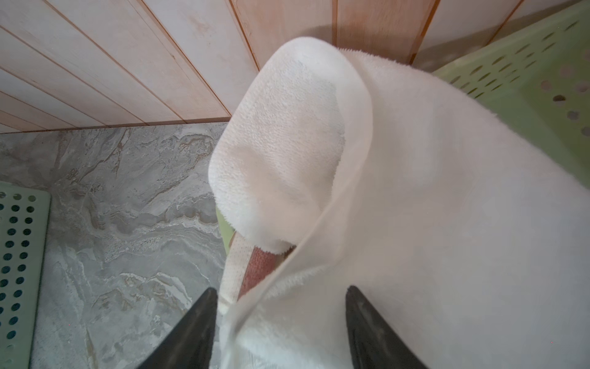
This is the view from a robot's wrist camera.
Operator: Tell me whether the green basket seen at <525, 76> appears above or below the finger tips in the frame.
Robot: In the frame, the green basket seen at <525, 76> is above the finger tips.
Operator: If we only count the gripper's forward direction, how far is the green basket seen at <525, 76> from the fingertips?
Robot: About 4.9 inches along the axis.
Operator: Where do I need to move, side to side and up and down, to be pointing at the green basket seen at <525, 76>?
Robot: That's 8.0 inches right and 3.3 inches up.
